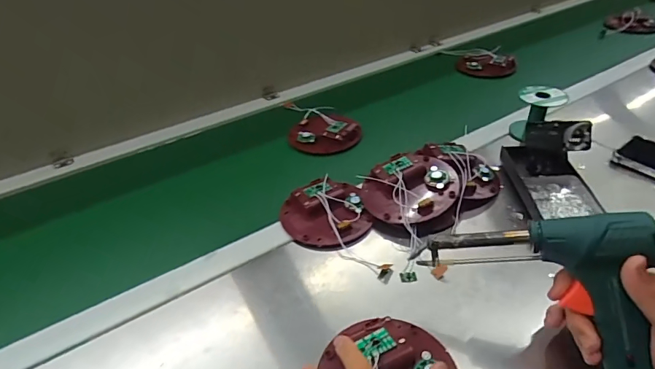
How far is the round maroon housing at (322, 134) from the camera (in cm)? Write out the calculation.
Edges: (288, 135), (362, 135)
Real size ~ 12.4 cm
Size in pixels = 362 - 288 = 74 px
Focal length ~ 410 px
Distance = focal length * real size / size in pixels = 410 * 12.4 / 74 = 68.7 cm
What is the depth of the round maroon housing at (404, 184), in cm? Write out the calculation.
Edges: (361, 188), (460, 188)
Real size ~ 12.8 cm
Size in pixels = 460 - 361 = 99 px
Distance = focal length * real size / size in pixels = 410 * 12.8 / 99 = 53.0 cm
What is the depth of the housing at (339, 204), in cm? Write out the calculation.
Edges: (279, 218), (371, 218)
Real size ~ 11.8 cm
Size in pixels = 371 - 279 = 92 px
Distance = focal length * real size / size in pixels = 410 * 11.8 / 92 = 52.6 cm
